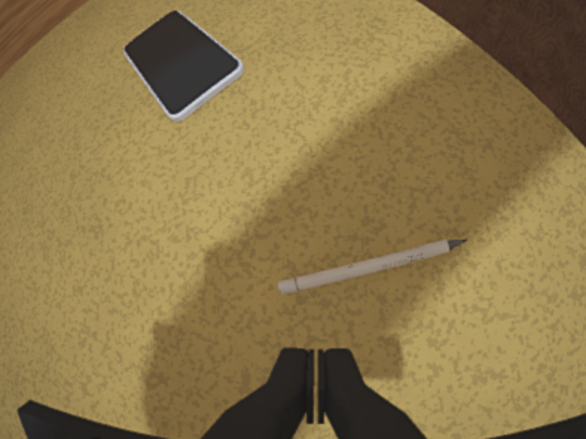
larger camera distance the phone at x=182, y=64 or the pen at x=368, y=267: The phone
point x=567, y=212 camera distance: 16.7 cm
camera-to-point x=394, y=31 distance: 23.9 cm
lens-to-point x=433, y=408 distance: 15.1 cm
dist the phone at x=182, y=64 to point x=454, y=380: 29.2 cm
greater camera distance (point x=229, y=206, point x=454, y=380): Point x=229, y=206
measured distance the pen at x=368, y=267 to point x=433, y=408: 8.3 cm
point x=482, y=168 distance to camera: 18.8 cm
